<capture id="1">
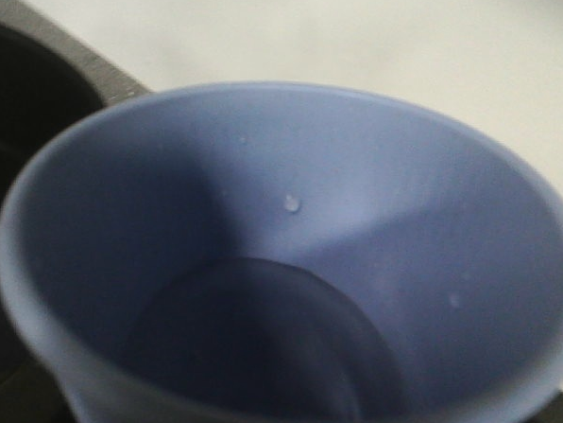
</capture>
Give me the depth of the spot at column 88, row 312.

81 millimeters

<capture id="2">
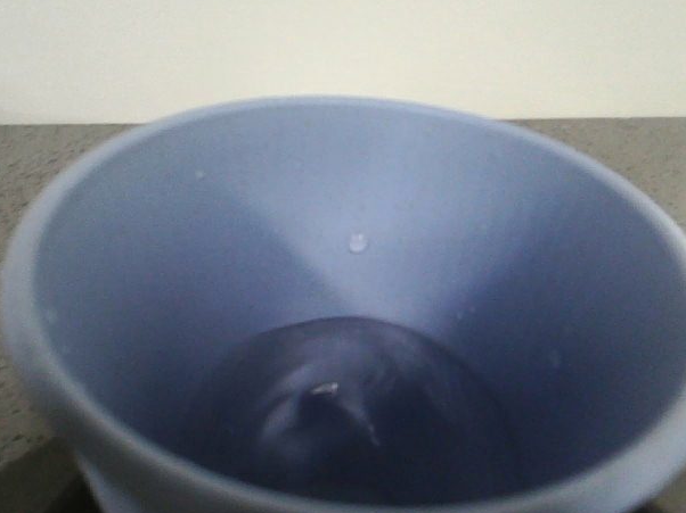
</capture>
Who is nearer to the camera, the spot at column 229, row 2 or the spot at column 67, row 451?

The spot at column 67, row 451

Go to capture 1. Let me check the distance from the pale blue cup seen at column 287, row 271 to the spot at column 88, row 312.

48 millimeters

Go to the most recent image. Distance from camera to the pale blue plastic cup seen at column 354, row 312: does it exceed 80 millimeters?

Yes

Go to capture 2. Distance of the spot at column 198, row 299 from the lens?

101 millimeters

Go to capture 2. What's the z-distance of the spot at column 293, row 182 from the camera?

107 millimeters

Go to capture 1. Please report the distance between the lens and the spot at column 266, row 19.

354 millimeters

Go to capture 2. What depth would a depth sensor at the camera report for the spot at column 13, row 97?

307 millimeters

